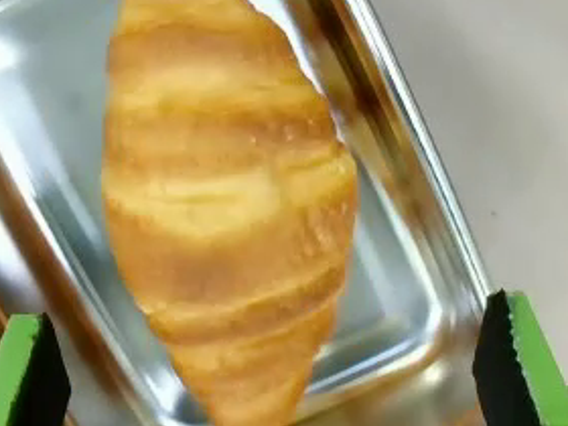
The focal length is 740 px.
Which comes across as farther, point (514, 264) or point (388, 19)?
point (514, 264)

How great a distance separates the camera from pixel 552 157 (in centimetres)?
22.5

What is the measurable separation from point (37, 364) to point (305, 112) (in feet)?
0.30

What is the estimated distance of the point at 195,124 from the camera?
177mm

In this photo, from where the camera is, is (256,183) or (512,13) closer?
(256,183)

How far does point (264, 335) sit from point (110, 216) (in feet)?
0.17

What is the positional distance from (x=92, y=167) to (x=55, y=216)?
2.0 cm

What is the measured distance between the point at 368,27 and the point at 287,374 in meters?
0.10

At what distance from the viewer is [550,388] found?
113mm

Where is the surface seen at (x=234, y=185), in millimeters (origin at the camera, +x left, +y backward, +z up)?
(12, -179, 7)

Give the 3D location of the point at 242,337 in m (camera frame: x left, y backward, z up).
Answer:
(0.011, -0.197, -0.034)

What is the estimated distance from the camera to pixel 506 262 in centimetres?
23.6

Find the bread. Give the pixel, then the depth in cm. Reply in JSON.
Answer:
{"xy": [228, 191], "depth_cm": 17.9}

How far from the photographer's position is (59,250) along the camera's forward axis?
226mm

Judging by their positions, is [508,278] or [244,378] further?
[508,278]

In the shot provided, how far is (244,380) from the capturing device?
0.21m

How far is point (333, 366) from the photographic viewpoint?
0.797ft

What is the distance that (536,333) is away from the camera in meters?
0.13
